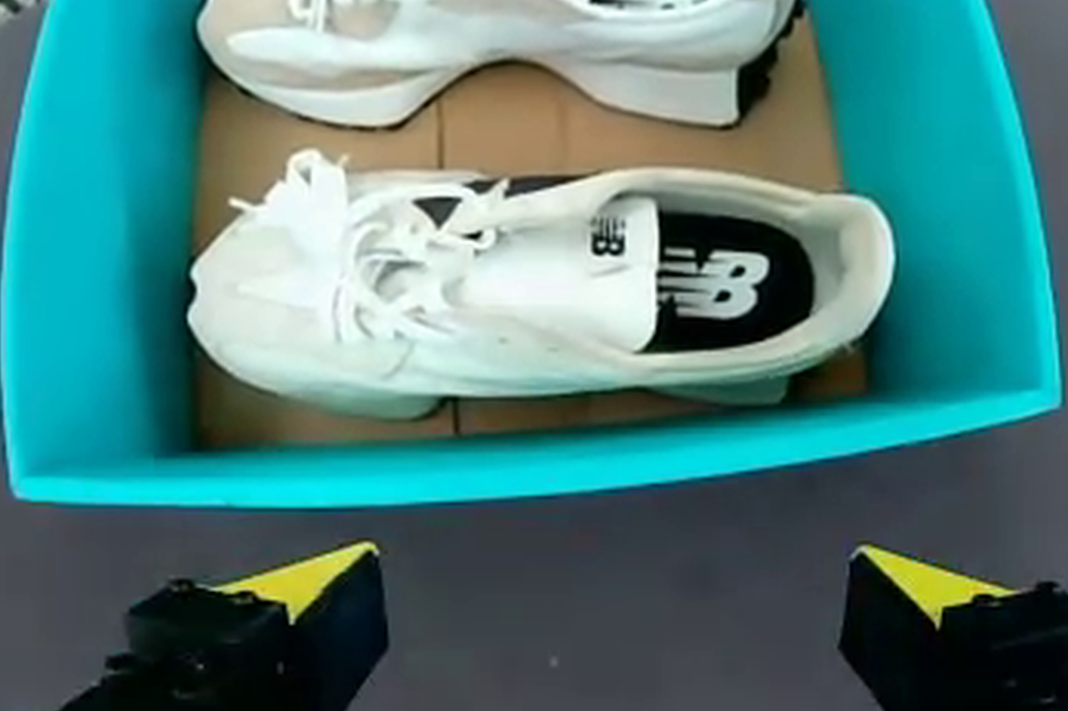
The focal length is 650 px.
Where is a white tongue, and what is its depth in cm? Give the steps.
Location: (567, 275)
Edges: (466, 273), (654, 273)
Apparent span = 654 - 466 = 188 px
Real span ~ 6.2 cm
Depth = focal length * real span / apparent span = 650 * 6.2 / 188 = 21.4 cm
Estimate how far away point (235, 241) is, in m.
0.235
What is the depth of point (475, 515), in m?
0.299
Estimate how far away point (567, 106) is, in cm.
31.6
